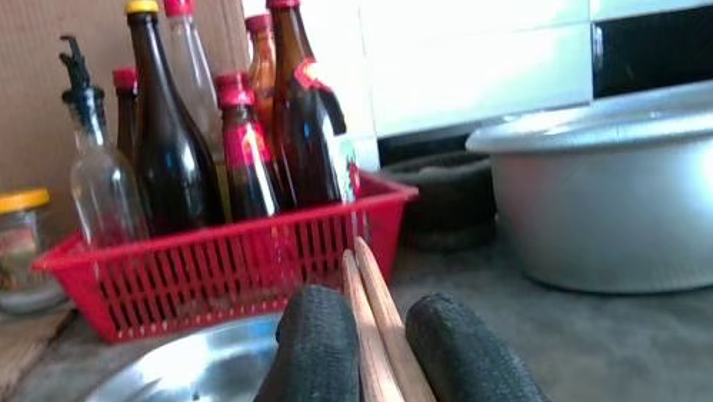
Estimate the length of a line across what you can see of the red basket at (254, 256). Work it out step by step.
Physical size ~ 26.5 cm
Edges: (69, 296), (399, 225)
Size in the image = sqrt((399 - 69)**2 + (296 - 225)**2) = 338 px
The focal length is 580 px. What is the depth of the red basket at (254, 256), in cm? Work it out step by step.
Depth = focal length * physical size / size in the image = 580 * 26.5 / 338 = 45.5 cm
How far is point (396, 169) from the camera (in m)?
0.673
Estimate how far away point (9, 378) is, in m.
0.417
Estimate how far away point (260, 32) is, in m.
0.549
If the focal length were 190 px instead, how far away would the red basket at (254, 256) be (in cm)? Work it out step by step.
Depth = focal length * physical size / size in the image = 190 * 26.5 / 338 = 14.9 cm
